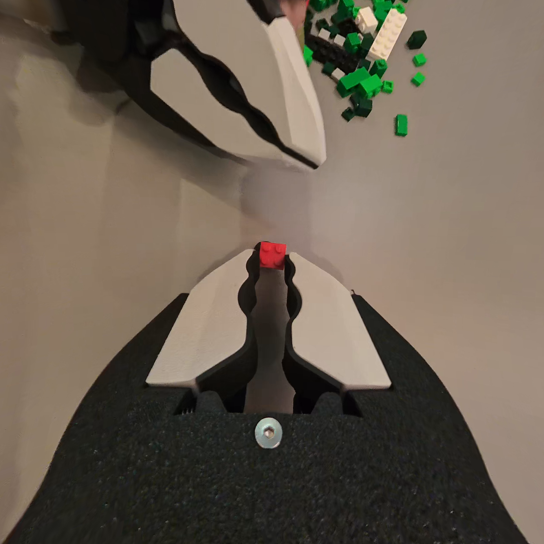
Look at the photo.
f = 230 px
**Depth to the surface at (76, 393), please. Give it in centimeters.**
13.5

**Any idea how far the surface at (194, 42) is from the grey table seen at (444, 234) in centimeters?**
19.2

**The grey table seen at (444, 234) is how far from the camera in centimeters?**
17.5

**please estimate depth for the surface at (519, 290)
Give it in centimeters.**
17.6

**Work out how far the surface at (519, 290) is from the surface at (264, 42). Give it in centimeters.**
23.2

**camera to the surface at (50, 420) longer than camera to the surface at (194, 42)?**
yes

